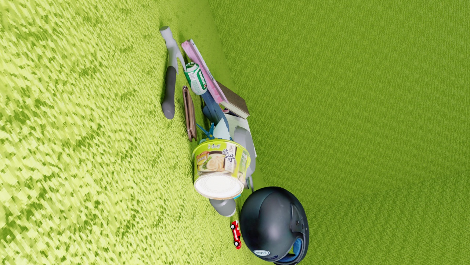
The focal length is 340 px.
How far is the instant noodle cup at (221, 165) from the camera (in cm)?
82.0
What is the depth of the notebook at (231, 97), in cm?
143.7
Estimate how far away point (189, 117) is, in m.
0.851
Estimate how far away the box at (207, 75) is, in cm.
110.9
